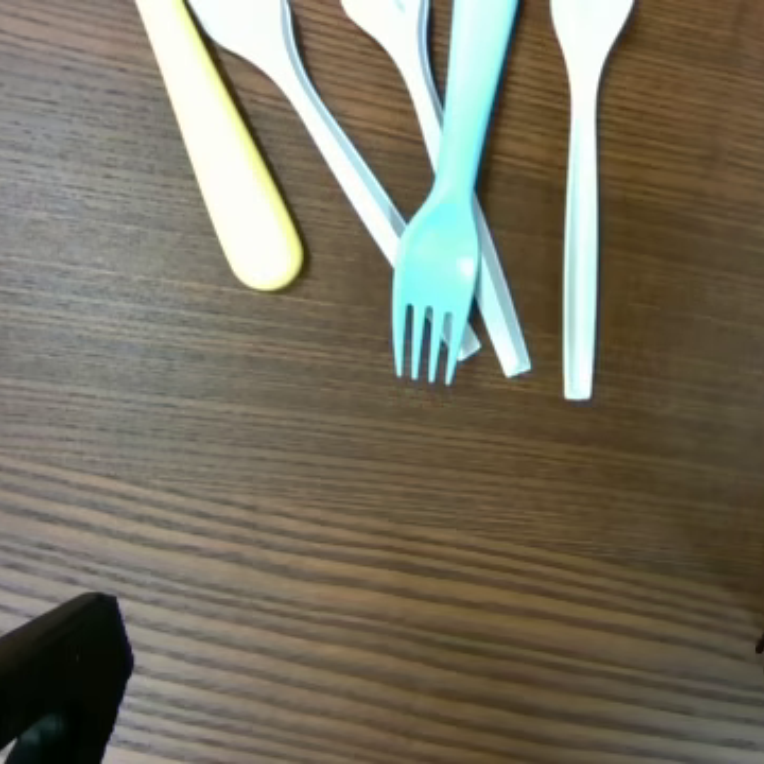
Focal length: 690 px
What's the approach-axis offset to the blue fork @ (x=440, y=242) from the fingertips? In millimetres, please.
134 millimetres
